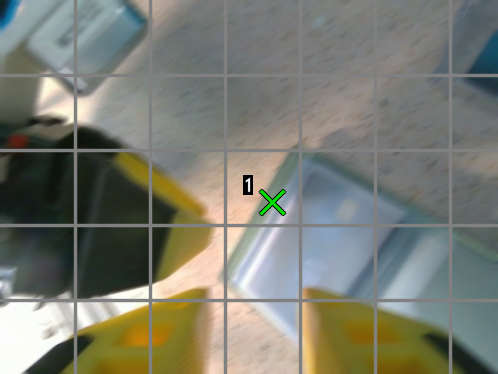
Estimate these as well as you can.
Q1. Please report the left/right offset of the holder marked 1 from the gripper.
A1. 0.5 in right

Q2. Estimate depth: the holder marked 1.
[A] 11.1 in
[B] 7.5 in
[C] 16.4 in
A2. B

